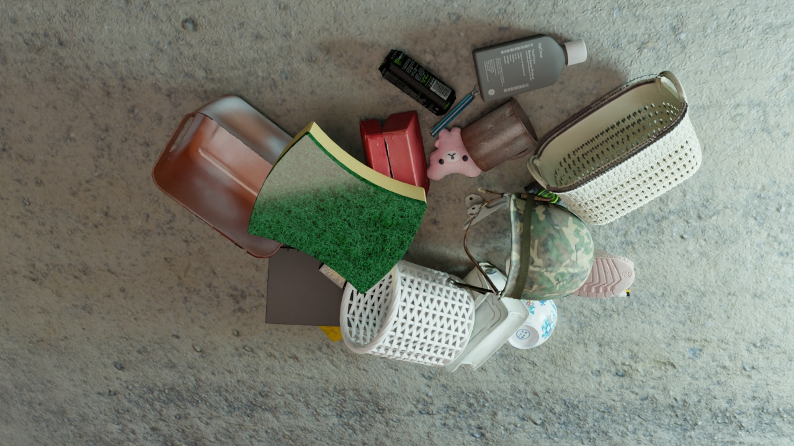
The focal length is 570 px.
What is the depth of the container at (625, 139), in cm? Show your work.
Edge pixels: (536, 180), (684, 91)
True size ≈ 28.0 cm
Apparent size = √((684 − 536)² + (180 − 91)²) = 173 px
Depth = focal length × true size ÷ apparent size = 570 × 28.0 ÷ 173 = 92.3 cm
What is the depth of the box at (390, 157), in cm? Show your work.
Edge pixels: (411, 110), (426, 194)
True size ≈ 15.0 cm
Apparent size = √((426 − 411)² + (194 − 110)²) = 85 px
Depth = focal length × true size ÷ apparent size = 570 × 15.0 ÷ 85 = 100.6 cm
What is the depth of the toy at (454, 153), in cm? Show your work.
Edge pixels: (427, 170), (481, 170)
True size ≈ 9.9 cm
Apparent size = 481 − 427 = 54 px
Depth = focal length × true size ÷ apparent size = 570 × 9.9 ÷ 54 = 104.5 cm
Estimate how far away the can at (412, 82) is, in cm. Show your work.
Edge pixels: (385, 59), (451, 106)
True size ≈ 14.0 cm
Apparent size = √((451 − 385)² + (106 − 59)²) = 81 px
Depth = focal length × true size ÷ apparent size = 570 × 14.0 ÷ 81 = 98.5 cm
